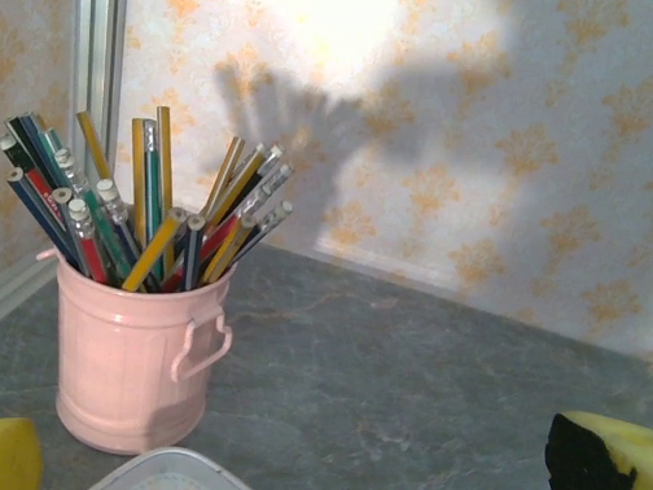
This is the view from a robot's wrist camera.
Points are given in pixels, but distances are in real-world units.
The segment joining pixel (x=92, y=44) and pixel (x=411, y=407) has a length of 429 mm.
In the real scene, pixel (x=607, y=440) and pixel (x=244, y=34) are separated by 481 mm, point to point.
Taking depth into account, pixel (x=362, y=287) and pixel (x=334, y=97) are 188 mm apart.
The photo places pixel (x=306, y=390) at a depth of 367 mm.
